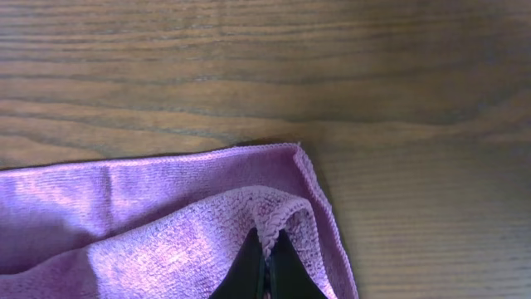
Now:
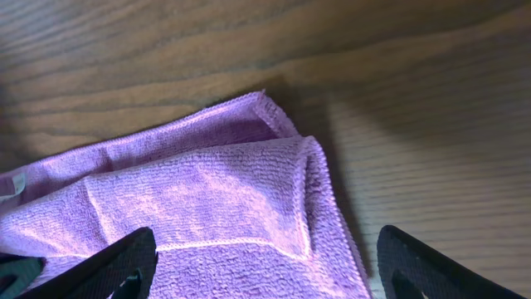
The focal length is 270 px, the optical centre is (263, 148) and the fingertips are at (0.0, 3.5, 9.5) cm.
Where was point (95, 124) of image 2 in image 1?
[102, 140]
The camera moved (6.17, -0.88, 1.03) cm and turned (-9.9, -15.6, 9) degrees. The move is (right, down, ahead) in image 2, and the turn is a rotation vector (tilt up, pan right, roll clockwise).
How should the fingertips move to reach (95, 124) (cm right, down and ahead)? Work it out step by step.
Same point in image 1: (102, 140)
Lens distortion: small
Without the rotation = (102, 140) rotated by (9.9, 15.6, -9) degrees = (185, 114)
Disparity in x = 185 − 95 = 90 px
Pixels from centre = 185 − 263 = -78 px
Depth = (focal length × move right − pixels from centre × move ahead) ÷ disparity = (270 × 6.17 − (-78) × 1.03) ÷ 90 = (1665.9 − (-80.34)) ÷ 90 = 1746.24 ÷ 90 = 19.4 cm
Right of the camera = (x − centre x) × depth ÷ focal length = (95 − 263) × 19.4 ÷ 270 = -12.1 cm
Down from the camera = (y − centre y) × depth ÷ focal length = (124 − 148) × 19.4 ÷ 270 = -1.7 cm
Offset = (right, down, depth) − fingertips = (-12.1, -1.7, 19.4) − (0.0, 3.5, 9.5) = (-12.1, -5.2, 9.9) cm
Between the fingers? no
